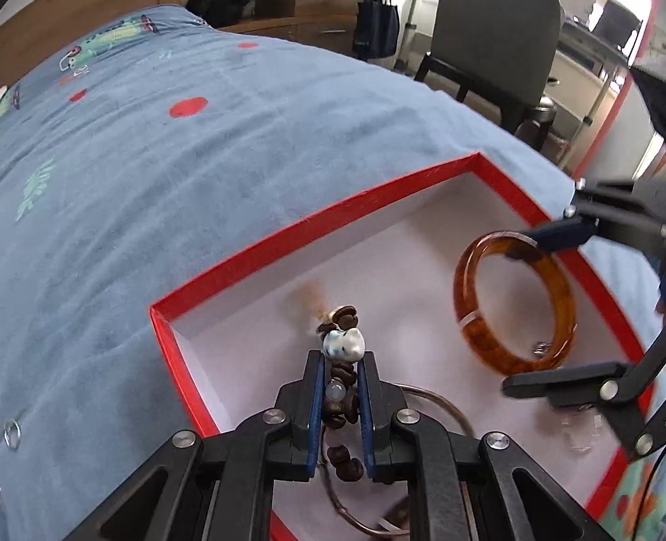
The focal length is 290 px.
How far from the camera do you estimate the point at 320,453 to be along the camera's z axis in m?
0.101

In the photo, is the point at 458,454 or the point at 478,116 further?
the point at 478,116

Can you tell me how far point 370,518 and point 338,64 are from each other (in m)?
0.475

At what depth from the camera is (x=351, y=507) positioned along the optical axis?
0.298ft

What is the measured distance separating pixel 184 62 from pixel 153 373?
50.6 centimetres

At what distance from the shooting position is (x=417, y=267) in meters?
0.156

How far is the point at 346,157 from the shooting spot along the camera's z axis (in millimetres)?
200

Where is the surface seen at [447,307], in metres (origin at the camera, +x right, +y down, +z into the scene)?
(0.060, 0.019, 0.145)

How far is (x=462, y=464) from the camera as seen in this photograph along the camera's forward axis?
0.059 m

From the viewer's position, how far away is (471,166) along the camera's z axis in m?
0.167

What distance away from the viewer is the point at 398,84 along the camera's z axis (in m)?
0.316

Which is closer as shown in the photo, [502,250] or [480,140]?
[502,250]

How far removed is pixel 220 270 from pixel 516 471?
0.119 meters

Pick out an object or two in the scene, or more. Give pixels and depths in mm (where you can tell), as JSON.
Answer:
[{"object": "blue bedspread", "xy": [152, 159], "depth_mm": 195}, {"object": "brown bead bracelet", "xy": [340, 391]}]

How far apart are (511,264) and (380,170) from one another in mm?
110

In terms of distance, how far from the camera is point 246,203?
0.171 meters

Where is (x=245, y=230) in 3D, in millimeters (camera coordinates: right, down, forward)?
(-49, -23, 160)

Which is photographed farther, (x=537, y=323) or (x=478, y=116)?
(x=478, y=116)
